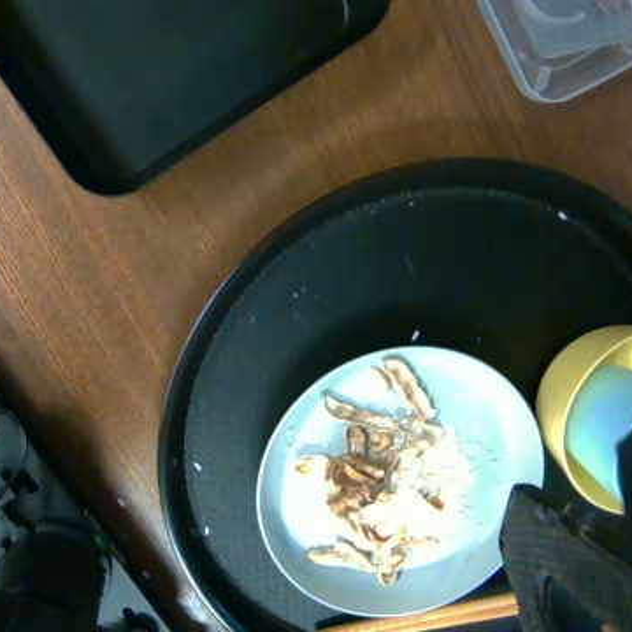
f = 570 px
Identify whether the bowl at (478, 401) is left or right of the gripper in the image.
Right.
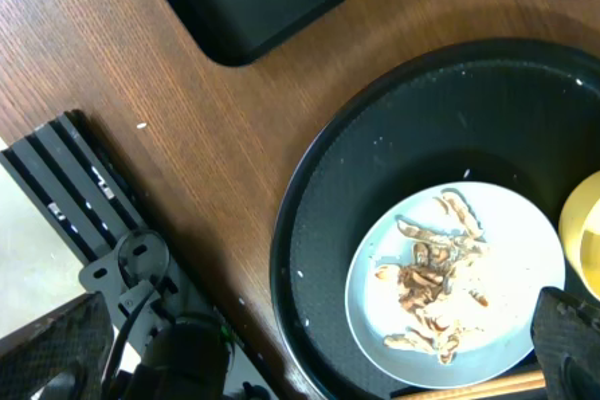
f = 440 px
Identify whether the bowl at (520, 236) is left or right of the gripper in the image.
Right.
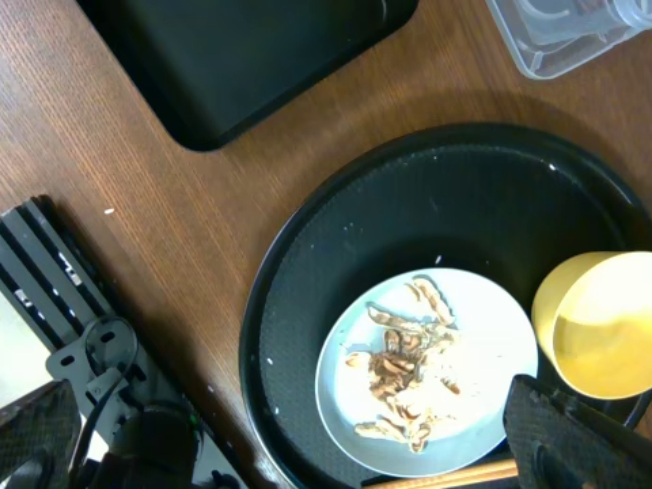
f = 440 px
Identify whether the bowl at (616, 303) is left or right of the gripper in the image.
Right.
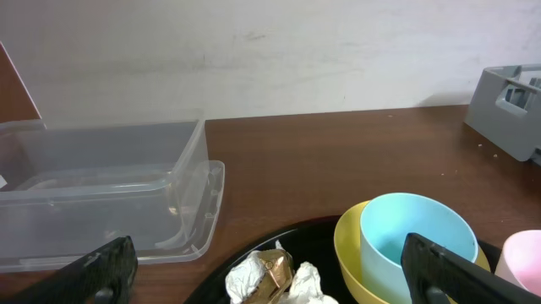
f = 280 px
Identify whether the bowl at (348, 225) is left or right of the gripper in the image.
Right.
